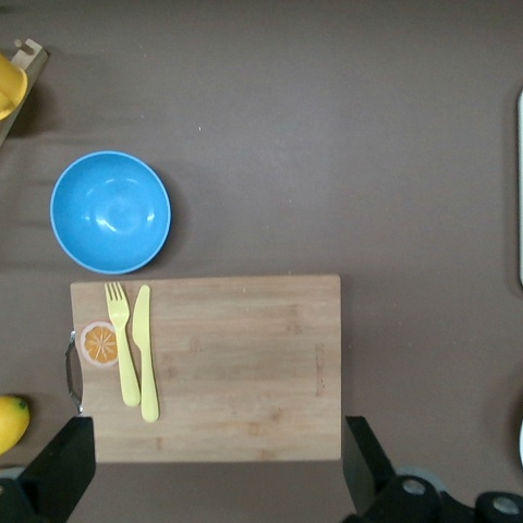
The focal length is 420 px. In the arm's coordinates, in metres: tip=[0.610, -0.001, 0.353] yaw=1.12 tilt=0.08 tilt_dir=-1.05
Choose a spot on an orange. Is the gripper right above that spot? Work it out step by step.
Orange: pixel (98, 340)
Spot straight below the gripper: (252, 270)
Gap right in the picture ≈ -0.190 m
Gap up in the picture ≈ -0.081 m
Picture right, in the arm's axes = (cos(yaw), sin(yaw)) = (cos(1.12), sin(1.12)) = (0.436, 0.900)
Picture up, in the arm's axes = (-sin(yaw), cos(yaw)) = (-0.900, 0.436)
Move = gap right · picture right + gap up · picture up = -0.190 · (0.436, 0.900) + (-0.081) · (-0.900, 0.436) = (-0.010, -0.206) m
New position = tip + move = (0.610, -0.001) + (-0.010, -0.206) = (0.600, -0.207) m
Distance to move = √((-0.010)² + (-0.206)²) = 0.206 m
Lined up (within 0.02 m)? 0.206 ≥ 0.02, so no
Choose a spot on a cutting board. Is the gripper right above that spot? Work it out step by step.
Cutting board: pixel (246, 345)
Spot straight below the gripper: (252, 270)
Gap right in the picture ≈ -0.007 m
Gap up in the picture ≈ -0.089 m
Picture right, in the arm's axes = (cos(yaw), sin(yaw)) = (cos(1.12), sin(1.12)) = (0.436, 0.900)
Picture up, in the arm's axes = (-sin(yaw), cos(yaw)) = (-0.900, 0.436)
Move = gap right · picture right + gap up · picture up = -0.007 · (0.436, 0.900) + (-0.089) · (-0.900, 0.436) = (0.077, -0.045) m
New position = tip + move = (0.610, -0.001) + (0.077, -0.045) = (0.687, -0.046) m
Distance to move = √(0.077² + (-0.045)²) = 0.089 m
Lined up (within 0.02 m)? 0.089 ≥ 0.02, so no
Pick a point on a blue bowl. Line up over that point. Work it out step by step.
Blue bowl: pixel (110, 204)
Spot straight below the gripper: (252, 270)
Gap right in the picture ≈ -0.167 m
Gap up in the picture ≈ 0.085 m
Picture right, in the arm's axes = (cos(yaw), sin(yaw)) = (cos(1.12), sin(1.12)) = (0.436, 0.900)
Picture up, in the arm's axes = (-sin(yaw), cos(yaw)) = (-0.900, 0.436)
Move = gap right · picture right + gap up · picture up = -0.167 · (0.436, 0.900) + 0.085 · (-0.900, 0.436) = (-0.149, -0.113) m
New position = tip + move = (0.610, -0.001) + (-0.149, -0.113) = (0.461, -0.114) m
Distance to move = √((-0.149)² + (-0.113)²) = 0.187 m
Lined up already (within 0.02 m)? 0.187 ≥ 0.02, so no
